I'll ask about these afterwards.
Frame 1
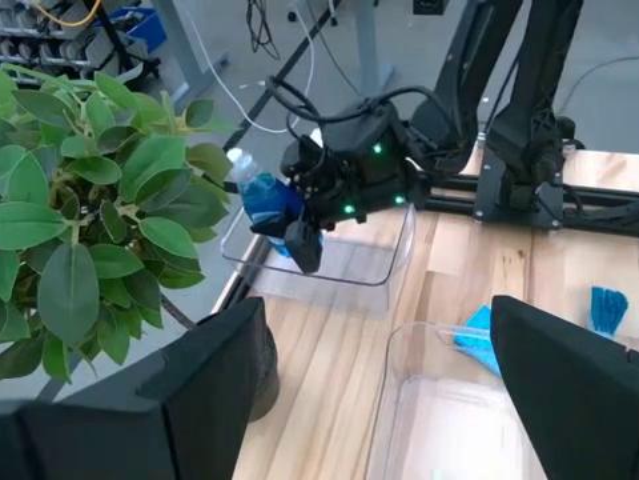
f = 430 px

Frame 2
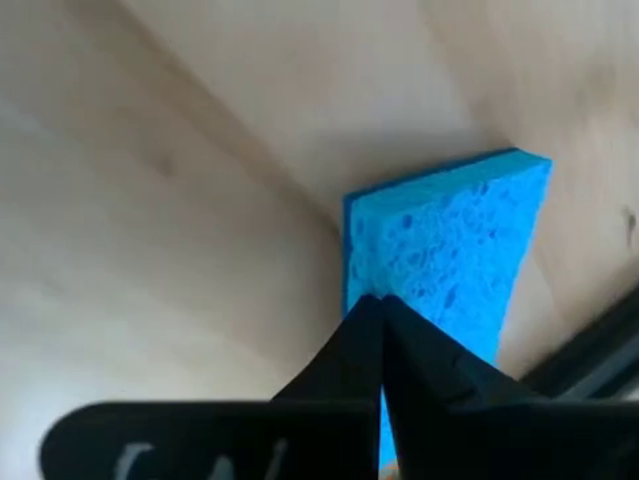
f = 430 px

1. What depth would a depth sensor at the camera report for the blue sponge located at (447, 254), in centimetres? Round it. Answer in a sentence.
It's about 12 cm away.
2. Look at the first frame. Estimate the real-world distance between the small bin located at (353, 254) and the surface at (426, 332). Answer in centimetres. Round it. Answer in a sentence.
My estimate is 17 cm.
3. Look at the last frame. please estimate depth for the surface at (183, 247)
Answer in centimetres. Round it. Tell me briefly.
Maybe 11 cm.
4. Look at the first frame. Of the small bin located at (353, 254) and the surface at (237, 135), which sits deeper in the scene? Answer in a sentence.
The surface at (237, 135), it's more distant.
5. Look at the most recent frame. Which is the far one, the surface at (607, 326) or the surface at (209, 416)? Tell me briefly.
Looks like the surface at (607, 326).
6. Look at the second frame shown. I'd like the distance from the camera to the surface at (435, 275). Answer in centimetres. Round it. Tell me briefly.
Approximately 12 cm.
